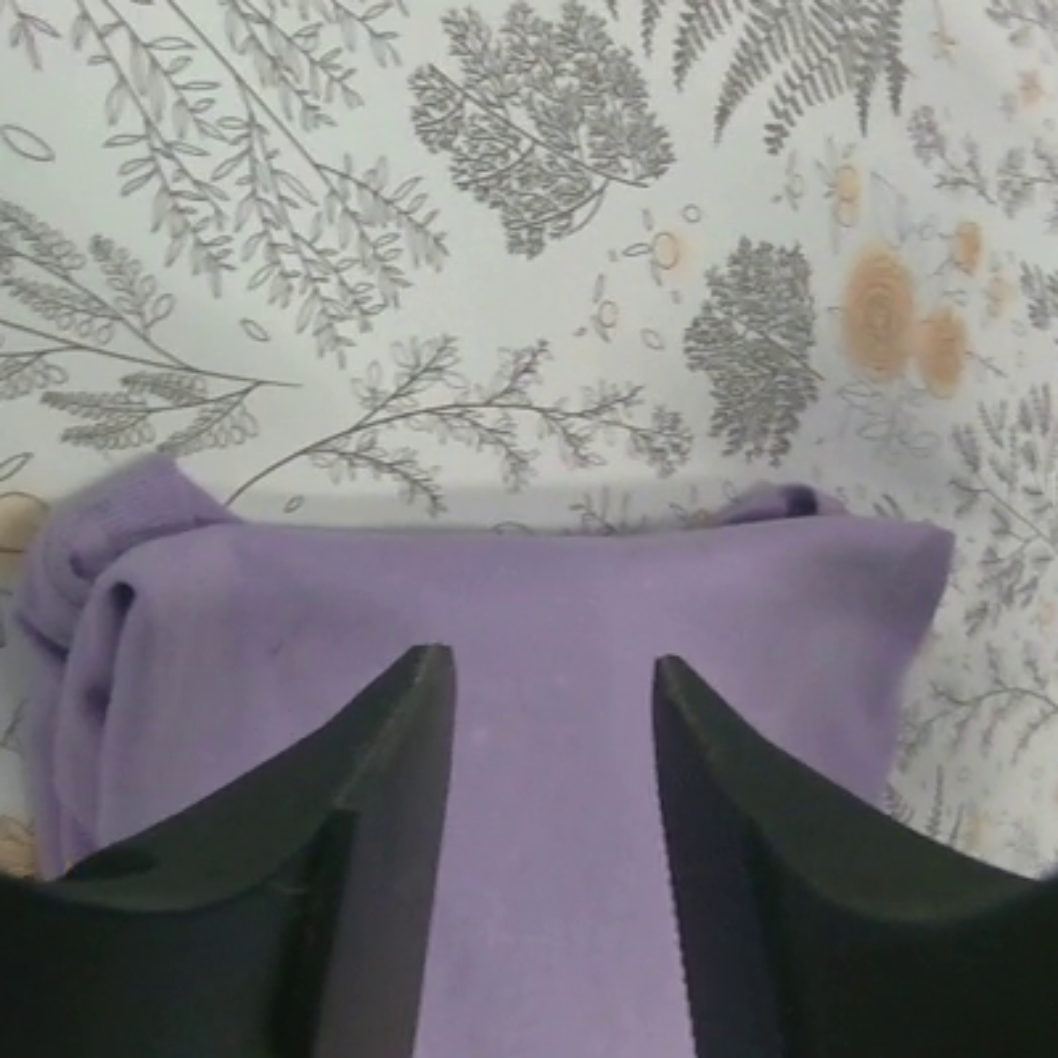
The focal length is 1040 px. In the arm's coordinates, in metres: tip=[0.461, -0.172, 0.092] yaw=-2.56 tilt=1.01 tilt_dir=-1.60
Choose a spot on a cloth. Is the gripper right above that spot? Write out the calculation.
Cloth: pixel (199, 633)
Spot straight below the gripper: (341, 622)
Gap right in the image ≈ -0.026 m
Gap up in the image ≈ 0.002 m
Image right, in the arm's axes = (cos(yaw), sin(yaw)) = (cos(-2.56), sin(-2.56)) = (-0.836, -0.549)
Image up, in the arm's axes = (-sin(yaw), cos(yaw)) = (0.549, -0.836)
Move = gap right · image right + gap up · image up = -0.026 · (-0.836, -0.549) + 0.002 · (0.549, -0.836) = (0.023, 0.013) m
Goal = tip + move = (0.461, -0.172) + (0.023, 0.013) = (0.484, -0.159) m
Length of the move = √(0.023² + 0.013²) = 0.026 m
Lined up (within 0.02 m)? 0.026 ≥ 0.02, so no
